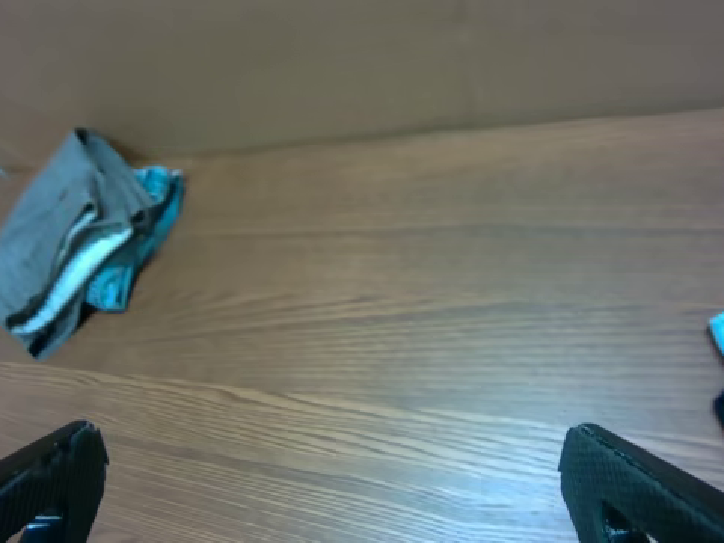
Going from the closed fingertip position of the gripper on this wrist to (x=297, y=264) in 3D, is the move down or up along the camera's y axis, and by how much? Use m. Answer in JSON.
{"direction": "up", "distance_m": 0.043}

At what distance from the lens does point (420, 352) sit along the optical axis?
0.505 metres

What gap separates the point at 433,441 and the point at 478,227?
24.7cm

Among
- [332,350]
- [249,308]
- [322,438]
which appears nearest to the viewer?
[322,438]

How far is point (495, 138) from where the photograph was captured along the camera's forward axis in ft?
2.093

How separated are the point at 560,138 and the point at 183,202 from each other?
1.756ft

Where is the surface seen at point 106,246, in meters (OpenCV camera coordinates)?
(-0.331, -0.032, 0.612)

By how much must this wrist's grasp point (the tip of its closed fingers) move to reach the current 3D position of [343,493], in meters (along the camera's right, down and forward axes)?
(-0.012, 0.170, 0.354)

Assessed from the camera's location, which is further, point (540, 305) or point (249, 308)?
point (249, 308)

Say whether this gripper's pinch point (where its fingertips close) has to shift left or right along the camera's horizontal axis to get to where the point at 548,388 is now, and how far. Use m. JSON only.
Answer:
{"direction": "right", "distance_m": 0.174}

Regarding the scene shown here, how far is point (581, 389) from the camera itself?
0.446 m

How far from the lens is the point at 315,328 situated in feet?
1.815

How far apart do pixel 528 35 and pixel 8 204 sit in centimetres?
92.3

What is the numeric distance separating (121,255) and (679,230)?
0.655 m

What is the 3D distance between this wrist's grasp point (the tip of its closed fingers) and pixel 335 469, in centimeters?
39.9

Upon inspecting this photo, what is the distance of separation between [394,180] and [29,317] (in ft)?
1.681

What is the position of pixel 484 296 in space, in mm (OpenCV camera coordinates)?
(127, 26, 520)

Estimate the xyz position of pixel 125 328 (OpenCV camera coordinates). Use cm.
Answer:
(-31.3, 7.5, 62.9)

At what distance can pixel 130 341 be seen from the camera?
2.015 ft

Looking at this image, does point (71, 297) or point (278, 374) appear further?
point (71, 297)

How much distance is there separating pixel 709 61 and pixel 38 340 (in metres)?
0.880

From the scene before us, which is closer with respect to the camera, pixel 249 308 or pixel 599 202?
pixel 599 202

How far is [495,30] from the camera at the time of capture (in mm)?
543

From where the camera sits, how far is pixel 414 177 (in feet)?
2.094

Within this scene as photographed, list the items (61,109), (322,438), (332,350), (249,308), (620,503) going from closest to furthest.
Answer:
(620,503) < (322,438) < (332,350) < (249,308) < (61,109)

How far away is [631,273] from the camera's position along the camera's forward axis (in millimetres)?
493

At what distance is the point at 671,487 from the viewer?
0.069 m
